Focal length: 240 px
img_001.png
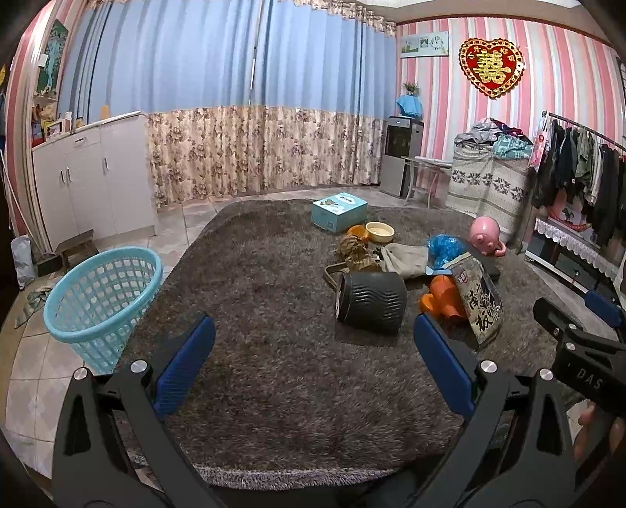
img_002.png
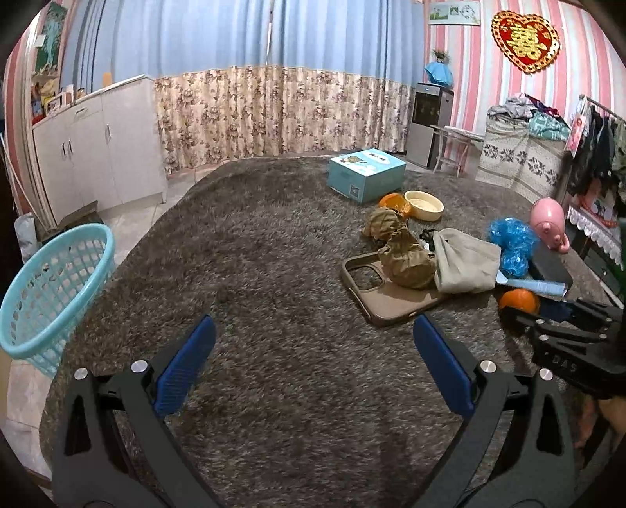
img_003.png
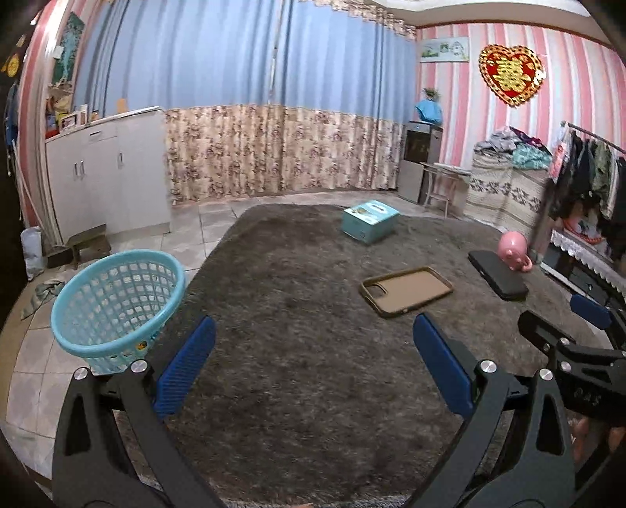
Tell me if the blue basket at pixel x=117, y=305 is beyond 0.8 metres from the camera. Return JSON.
{"answer": false}
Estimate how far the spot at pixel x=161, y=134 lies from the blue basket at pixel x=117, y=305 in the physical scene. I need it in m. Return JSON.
{"answer_m": 1.40}
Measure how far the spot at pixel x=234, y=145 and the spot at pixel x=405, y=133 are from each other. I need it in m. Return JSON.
{"answer_m": 2.10}
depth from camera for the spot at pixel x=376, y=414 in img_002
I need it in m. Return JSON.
{"answer_m": 0.12}
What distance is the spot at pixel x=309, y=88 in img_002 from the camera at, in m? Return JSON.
{"answer_m": 2.00}
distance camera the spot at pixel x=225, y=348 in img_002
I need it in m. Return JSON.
{"answer_m": 0.15}
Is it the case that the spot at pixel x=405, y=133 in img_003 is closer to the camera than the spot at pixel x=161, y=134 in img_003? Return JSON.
{"answer": false}
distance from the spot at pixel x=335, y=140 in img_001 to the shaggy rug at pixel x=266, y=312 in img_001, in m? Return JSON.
{"answer_m": 2.77}
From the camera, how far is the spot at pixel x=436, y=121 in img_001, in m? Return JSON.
{"answer_m": 2.39}
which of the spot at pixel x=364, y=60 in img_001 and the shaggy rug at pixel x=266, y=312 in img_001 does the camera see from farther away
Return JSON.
{"answer": "spot at pixel x=364, y=60 in img_001"}
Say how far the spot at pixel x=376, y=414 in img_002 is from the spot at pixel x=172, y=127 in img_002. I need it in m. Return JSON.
{"answer_m": 2.32}
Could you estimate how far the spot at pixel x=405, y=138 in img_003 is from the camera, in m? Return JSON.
{"answer_m": 2.75}
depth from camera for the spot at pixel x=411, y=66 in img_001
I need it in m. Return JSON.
{"answer_m": 2.36}
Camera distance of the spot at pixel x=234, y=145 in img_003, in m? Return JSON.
{"answer_m": 2.08}
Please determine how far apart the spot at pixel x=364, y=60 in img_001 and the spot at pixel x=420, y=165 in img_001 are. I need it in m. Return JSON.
{"answer_m": 1.51}
